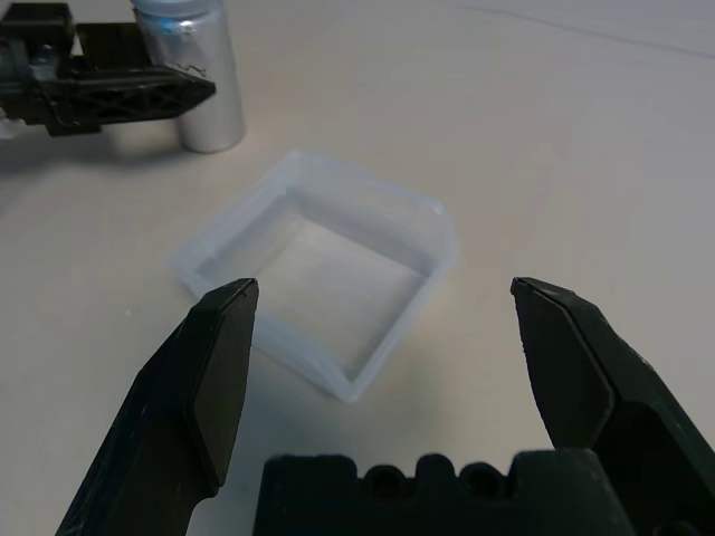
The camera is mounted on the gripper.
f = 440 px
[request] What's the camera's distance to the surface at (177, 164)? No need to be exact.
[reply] 34 cm.
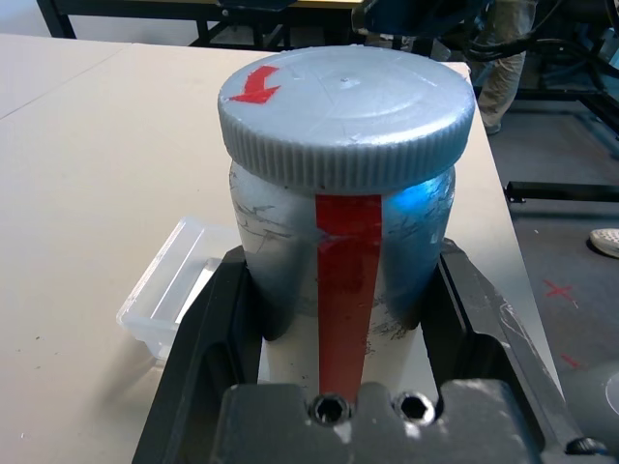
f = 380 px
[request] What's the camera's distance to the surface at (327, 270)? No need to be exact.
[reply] 8 cm.
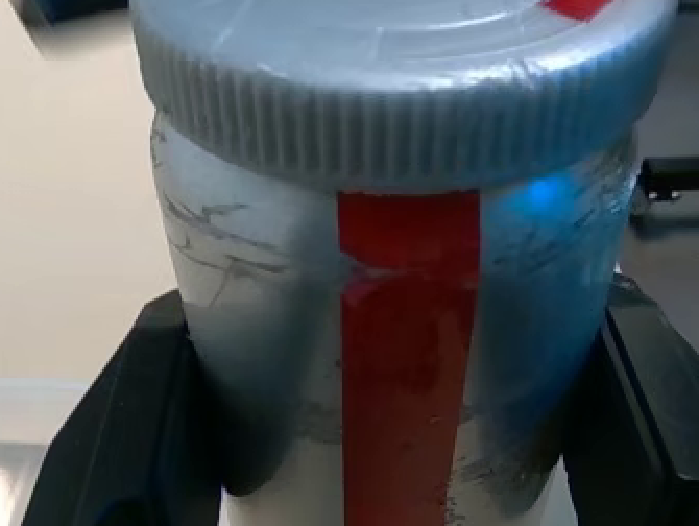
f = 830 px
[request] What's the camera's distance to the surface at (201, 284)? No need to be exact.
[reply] 9 cm.
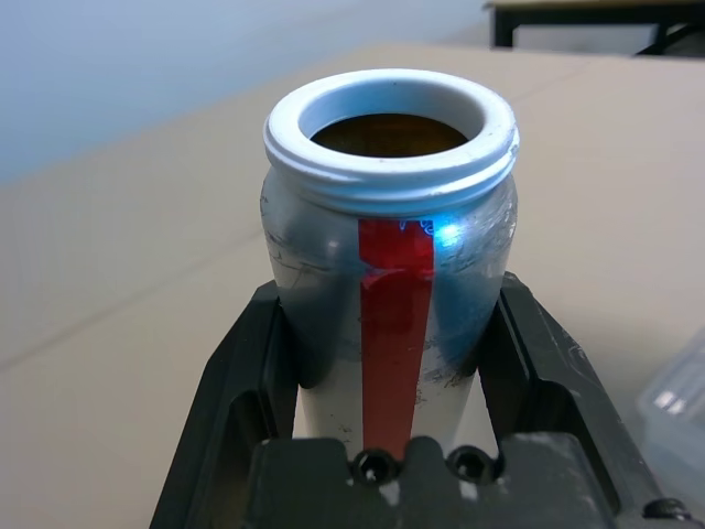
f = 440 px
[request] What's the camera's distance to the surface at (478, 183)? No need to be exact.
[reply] 7 cm.
